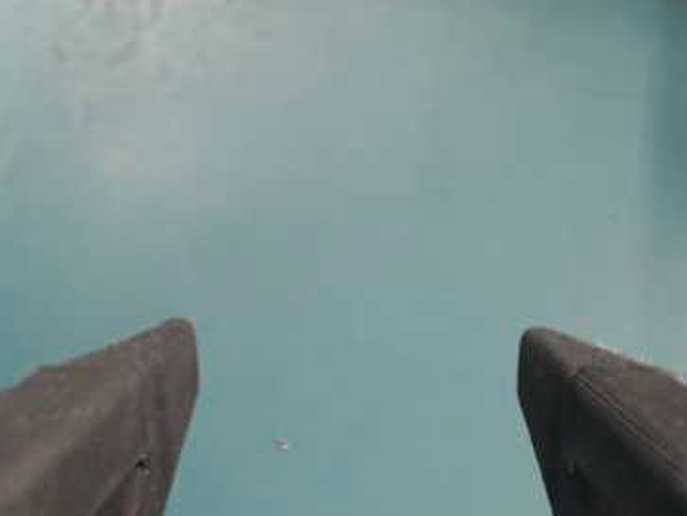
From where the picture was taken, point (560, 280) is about 268 mm away.
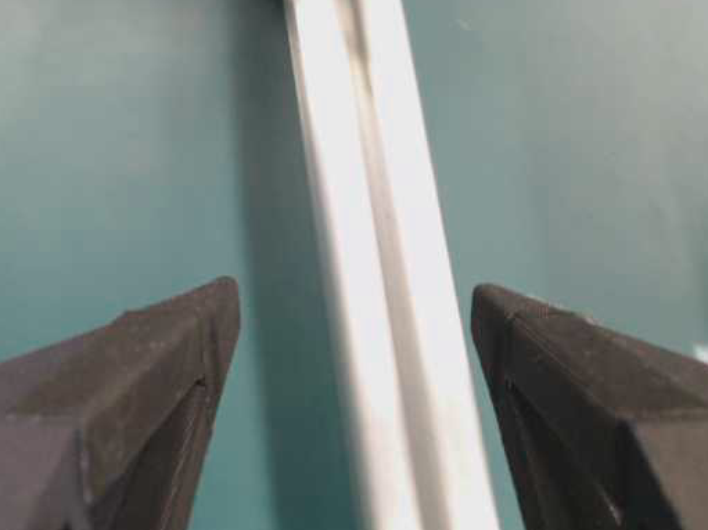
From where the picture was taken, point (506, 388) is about 145 mm away.
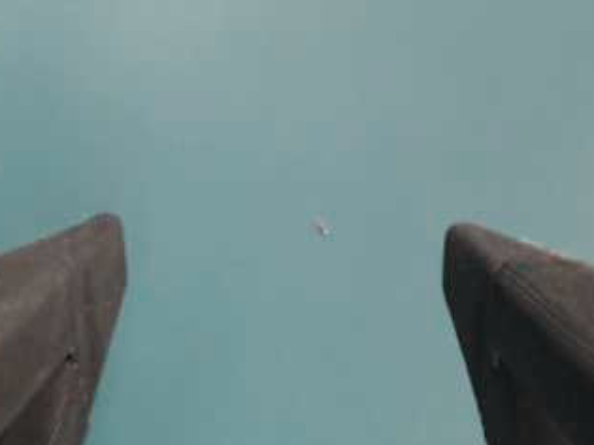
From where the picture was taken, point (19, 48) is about 248 mm away.
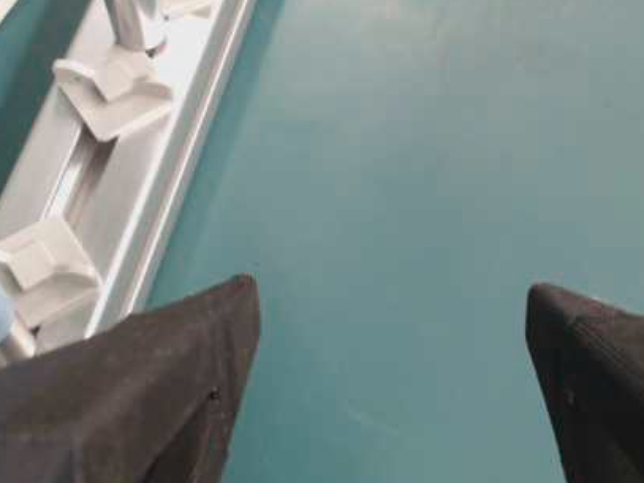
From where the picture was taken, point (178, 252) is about 241 mm away.
